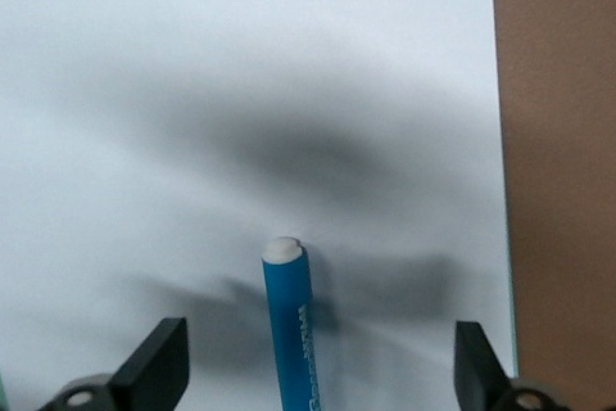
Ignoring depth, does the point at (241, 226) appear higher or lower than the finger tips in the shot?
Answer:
In the shot, the point at (241, 226) appears higher than the finger tips.
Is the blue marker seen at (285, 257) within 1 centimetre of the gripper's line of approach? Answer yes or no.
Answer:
No
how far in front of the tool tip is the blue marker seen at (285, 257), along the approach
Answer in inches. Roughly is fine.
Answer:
It's 1 inch.
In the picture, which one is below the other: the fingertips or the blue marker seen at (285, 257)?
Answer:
In the picture, the fingertips are below the blue marker seen at (285, 257).
